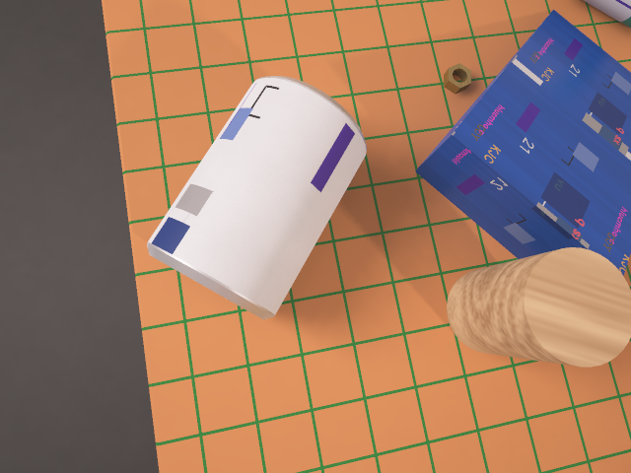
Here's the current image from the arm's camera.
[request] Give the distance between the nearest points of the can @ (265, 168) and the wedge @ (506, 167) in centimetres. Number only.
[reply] 4.2
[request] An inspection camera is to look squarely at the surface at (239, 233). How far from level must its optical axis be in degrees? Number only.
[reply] 82
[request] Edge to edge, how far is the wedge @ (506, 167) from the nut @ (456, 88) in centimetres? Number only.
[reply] 1.0
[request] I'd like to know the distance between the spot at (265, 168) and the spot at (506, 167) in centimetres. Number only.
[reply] 12.9
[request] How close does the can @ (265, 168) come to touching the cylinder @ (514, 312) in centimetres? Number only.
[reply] 8.9
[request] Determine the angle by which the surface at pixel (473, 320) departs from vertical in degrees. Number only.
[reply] 0
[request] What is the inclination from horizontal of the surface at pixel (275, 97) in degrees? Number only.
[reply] 25
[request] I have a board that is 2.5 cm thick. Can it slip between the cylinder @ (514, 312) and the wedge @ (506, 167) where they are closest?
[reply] No.
